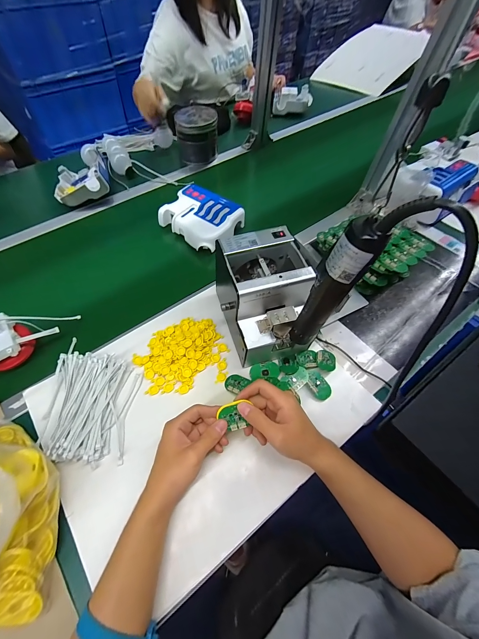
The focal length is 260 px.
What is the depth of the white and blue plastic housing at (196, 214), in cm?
62.5
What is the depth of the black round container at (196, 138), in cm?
81.0
